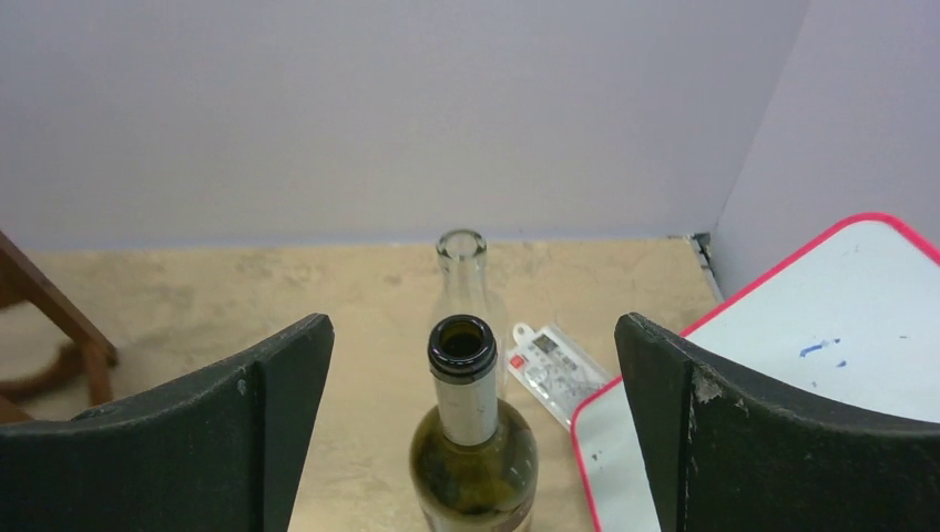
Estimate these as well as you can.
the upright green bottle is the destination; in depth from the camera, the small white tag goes closer
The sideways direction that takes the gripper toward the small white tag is right.
